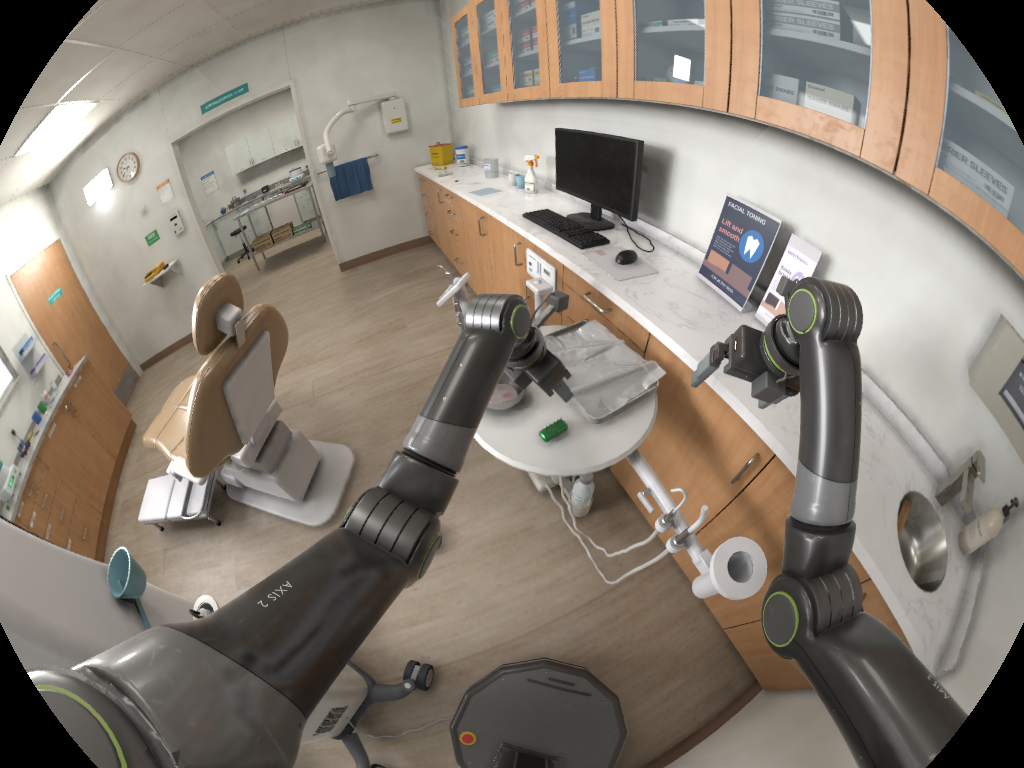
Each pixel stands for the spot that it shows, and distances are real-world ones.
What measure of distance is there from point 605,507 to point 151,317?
470.1 centimetres

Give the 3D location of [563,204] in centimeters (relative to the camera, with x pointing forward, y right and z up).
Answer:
(151.1, 25.5, 88.7)

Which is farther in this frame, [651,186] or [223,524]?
[223,524]

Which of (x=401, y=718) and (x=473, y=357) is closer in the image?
(x=473, y=357)

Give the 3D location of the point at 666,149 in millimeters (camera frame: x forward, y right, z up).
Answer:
(930, 554, 841)

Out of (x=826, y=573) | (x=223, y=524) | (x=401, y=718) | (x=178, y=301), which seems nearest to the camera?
(x=826, y=573)

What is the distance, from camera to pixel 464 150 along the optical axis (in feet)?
7.94

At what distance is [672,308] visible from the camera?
2.762ft

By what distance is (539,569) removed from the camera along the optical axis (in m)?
1.20

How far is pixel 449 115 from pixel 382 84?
0.76 meters

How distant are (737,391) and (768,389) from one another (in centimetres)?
38.0

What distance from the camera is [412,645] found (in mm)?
987

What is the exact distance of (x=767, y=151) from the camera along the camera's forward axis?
1.978ft

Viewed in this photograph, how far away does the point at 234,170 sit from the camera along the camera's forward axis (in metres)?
3.75

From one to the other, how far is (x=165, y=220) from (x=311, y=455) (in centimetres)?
310.6

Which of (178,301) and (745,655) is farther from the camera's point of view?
(178,301)

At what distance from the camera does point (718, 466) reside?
74.4 centimetres

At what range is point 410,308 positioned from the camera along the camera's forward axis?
8.334 ft

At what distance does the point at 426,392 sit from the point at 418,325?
68.8 cm

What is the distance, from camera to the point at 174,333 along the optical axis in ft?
8.19

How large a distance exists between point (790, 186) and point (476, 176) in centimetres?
208.7

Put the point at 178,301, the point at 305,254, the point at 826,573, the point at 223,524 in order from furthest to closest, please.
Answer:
the point at 305,254 > the point at 178,301 > the point at 223,524 > the point at 826,573

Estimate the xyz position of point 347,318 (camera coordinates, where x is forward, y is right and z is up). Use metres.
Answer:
(2.534, -1.348, 0.537)
